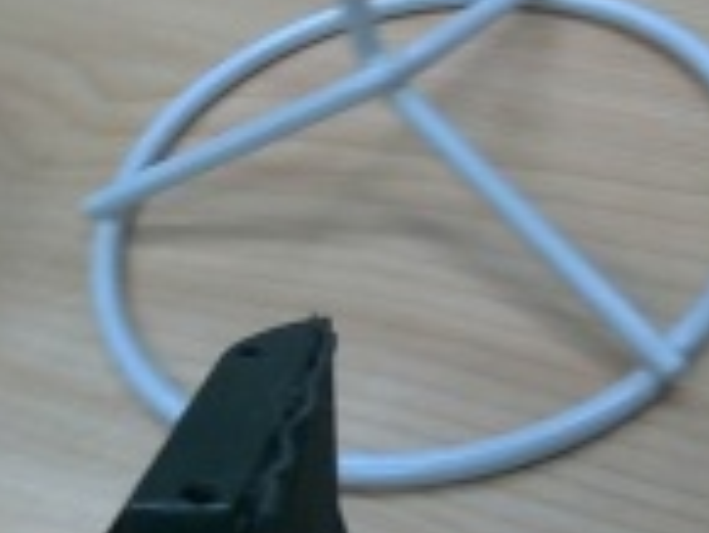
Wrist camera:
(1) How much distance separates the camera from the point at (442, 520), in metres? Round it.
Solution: 0.17 m
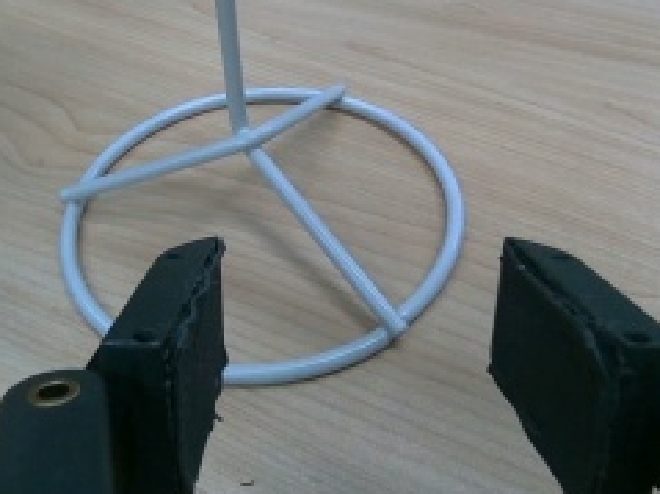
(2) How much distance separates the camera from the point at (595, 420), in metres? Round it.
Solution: 0.08 m
